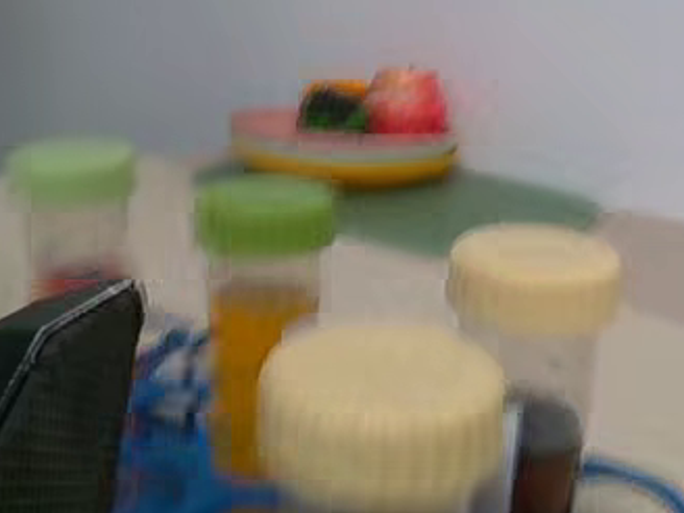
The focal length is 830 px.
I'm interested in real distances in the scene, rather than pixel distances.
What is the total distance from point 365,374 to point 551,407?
7.1 cm

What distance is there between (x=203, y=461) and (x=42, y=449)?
0.164 meters

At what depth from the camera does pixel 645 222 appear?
622 mm

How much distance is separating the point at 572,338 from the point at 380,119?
57.0 centimetres

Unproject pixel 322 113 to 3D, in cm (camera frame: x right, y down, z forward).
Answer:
(-1.6, -12.3, 71.0)

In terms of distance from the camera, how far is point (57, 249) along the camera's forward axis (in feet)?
0.809

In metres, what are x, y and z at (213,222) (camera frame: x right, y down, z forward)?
(-0.032, -0.009, 0.209)

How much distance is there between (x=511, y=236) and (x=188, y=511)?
0.103 meters

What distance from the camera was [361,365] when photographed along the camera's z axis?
125 mm

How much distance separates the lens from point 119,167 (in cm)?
24.3

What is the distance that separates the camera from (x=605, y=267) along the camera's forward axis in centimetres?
16.8

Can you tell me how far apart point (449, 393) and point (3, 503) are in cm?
6.8

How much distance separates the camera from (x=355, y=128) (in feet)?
2.308

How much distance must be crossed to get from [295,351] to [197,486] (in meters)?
0.103

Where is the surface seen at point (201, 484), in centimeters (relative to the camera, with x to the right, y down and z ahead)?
(-3.7, 6.0, 21.8)

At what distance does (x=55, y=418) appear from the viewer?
0.074 meters

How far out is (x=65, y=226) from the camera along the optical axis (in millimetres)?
244

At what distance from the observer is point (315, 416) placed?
116 mm
